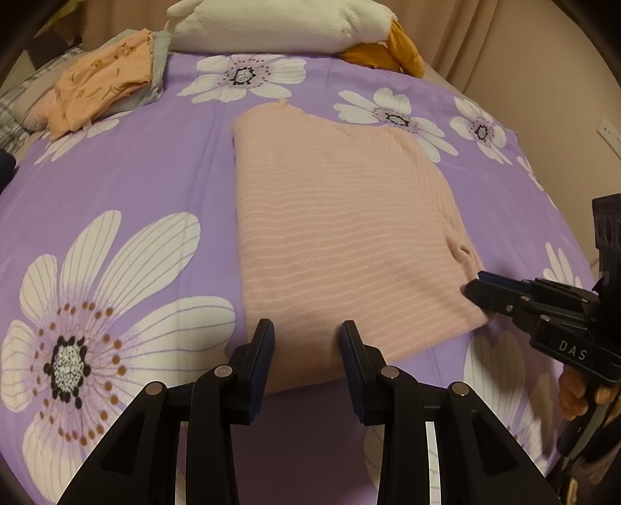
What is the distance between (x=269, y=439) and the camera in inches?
3.80

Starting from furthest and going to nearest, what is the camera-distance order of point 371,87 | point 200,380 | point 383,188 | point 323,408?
1. point 371,87
2. point 383,188
3. point 323,408
4. point 200,380

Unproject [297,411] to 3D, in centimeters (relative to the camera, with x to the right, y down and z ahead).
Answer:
(-0.6, 7.4, 10.7)

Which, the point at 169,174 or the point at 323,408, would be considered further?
the point at 169,174

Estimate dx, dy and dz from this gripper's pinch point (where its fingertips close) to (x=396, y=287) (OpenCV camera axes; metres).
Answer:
(0.052, -0.023, 0.006)

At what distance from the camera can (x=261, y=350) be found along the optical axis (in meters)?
0.093

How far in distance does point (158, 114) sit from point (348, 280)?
376 millimetres

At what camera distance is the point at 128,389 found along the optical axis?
9.2 centimetres

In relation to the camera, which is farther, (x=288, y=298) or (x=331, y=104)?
(x=331, y=104)

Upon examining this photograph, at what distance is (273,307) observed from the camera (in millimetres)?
122

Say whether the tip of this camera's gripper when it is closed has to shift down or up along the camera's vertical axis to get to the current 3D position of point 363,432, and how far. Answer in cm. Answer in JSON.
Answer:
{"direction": "down", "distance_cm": 5.4}

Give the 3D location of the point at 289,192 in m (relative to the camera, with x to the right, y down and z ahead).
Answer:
(-0.013, -0.049, 0.153)

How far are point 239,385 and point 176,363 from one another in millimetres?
60

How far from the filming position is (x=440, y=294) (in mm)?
139

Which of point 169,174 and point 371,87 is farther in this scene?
point 371,87

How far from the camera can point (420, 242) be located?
15.6 cm

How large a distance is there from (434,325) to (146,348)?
17.2 cm

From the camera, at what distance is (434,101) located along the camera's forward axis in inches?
15.84

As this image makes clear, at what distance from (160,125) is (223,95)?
12.8 cm

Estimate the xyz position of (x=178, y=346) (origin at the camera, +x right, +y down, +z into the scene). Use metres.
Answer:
(-0.072, 0.044, 0.113)

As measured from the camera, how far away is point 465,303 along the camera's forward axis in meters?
0.137

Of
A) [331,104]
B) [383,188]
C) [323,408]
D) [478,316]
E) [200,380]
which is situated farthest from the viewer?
[331,104]

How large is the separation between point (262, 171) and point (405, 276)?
11.9 cm

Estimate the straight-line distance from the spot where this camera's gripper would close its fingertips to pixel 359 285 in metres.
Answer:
0.037

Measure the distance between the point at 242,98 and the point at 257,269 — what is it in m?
0.336

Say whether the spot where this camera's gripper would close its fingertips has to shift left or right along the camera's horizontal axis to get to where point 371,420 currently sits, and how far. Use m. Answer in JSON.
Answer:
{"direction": "right", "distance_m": 0.021}

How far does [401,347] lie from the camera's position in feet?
0.398
